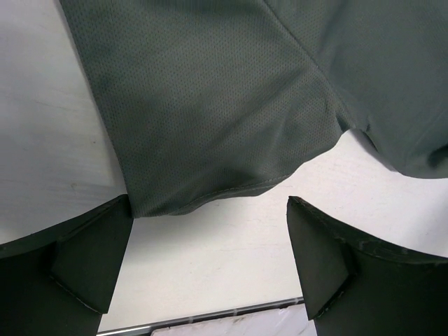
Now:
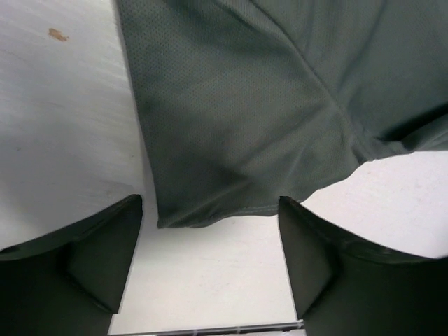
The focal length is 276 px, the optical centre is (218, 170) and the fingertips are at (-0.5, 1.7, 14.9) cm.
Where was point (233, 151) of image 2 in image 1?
[206, 128]
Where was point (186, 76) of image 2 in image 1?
[144, 45]
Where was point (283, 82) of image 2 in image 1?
[256, 46]
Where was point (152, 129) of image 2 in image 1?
[112, 109]
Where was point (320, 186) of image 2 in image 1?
[306, 159]
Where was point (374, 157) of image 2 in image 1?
[359, 123]
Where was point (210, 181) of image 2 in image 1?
[184, 164]
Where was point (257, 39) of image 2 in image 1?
out of view
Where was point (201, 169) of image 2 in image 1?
[173, 150]
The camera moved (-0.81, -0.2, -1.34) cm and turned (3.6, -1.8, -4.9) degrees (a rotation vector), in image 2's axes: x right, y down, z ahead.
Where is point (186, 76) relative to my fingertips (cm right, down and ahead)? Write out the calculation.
In image 1: (144, 45)
Lens distortion: small
Corrected for the turn = (144, 45) rotated by (-3.6, 1.8, 4.9) degrees = (165, 61)
Disparity in x = 165 − 186 = -21 px
Pixels from centre = 165 − 218 = -53 px
Depth = (focal length × move right − pixels from centre × move ahead) ÷ disparity = (276 × (-0.81) − (-53) × (-1.34)) ÷ (-21) = (-223.56 − 71.02) ÷ (-21) = -294.58 ÷ (-21) = 14.0 cm
Right of the camera = (x − centre x) × depth ÷ focal length = (186 − 218) × 14.0 ÷ 276 = -1.6 cm
Down from the camera = (y − centre y) × depth ÷ focal length = (76 − 170) × 14.0 ÷ 276 = -4.8 cm
From the fingertips = (right, down, depth) − fingertips = (-1.6, -4.8, 14.0) − (-0.5, 1.7, 14.9) = (-1.1, -6.5, -0.9) cm
If I closed now, would that point be between the fingertips? no
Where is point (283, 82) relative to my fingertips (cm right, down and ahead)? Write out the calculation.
In image 1: (256, 46)
Lens distortion: small
Corrected for the turn = (256, 46) rotated by (-3.6, 1.8, 4.9) degrees = (273, 70)
Disparity in y = 70 − 82 = -12 px
Pixels from centre = 70 − 170 = -100 px
Depth = (focal length × move down − pixels from centre × move ahead) ÷ disparity = (276 × (-0.2) − (-100) × (-1.34)) ÷ (-12) = (-55.2 − 134) ÷ (-12) = -189.2 ÷ (-12) = 15.8 cm
Right of the camera = (x − centre x) × depth ÷ focal length = (283 − 218) × 15.8 ÷ 276 = 3.7 cm
Down from the camera = (y − centre y) × depth ÷ focal length = (82 − 170) × 15.8 ÷ 276 = -5.0 cm
From the fingertips = (right, down, depth) − fingertips = (3.7, -5.0, 15.8) − (-0.5, 1.7, 14.9) = (4.2, -6.7, 0.9) cm
If I closed now, would that point be between the fingertips? no
